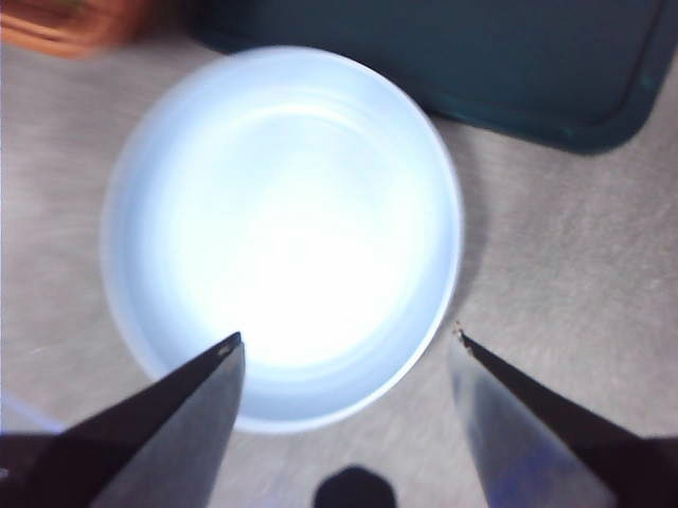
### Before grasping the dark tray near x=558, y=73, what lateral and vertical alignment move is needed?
Right: 104 millimeters, up: 69 millimeters.

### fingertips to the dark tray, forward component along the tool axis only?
Around 150 millimeters.

